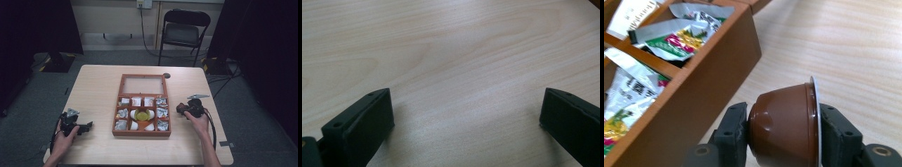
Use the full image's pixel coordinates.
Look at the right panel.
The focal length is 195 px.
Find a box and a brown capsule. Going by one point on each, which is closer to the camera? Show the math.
Box: pixel (709, 84), depth ≈ 13.0 cm
Brown capsule: pixel (785, 134), depth ≈ 8.2 cm
Depths: 8.2 < 13.0
Closer: brown capsule
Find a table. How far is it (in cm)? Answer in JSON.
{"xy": [888, 54], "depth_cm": 15.5}
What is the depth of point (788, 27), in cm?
18.7
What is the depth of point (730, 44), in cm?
13.2
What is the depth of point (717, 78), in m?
0.135
